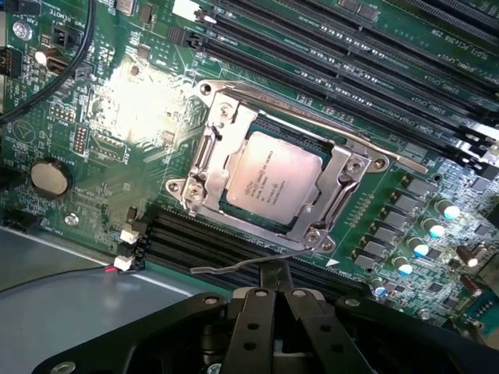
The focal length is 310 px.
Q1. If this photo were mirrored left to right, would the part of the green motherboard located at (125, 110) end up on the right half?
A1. Yes

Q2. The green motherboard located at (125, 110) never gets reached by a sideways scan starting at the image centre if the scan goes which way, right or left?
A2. Right

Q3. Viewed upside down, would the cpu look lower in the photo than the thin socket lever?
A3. Yes

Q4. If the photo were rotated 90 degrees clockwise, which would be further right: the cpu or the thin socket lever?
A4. The cpu

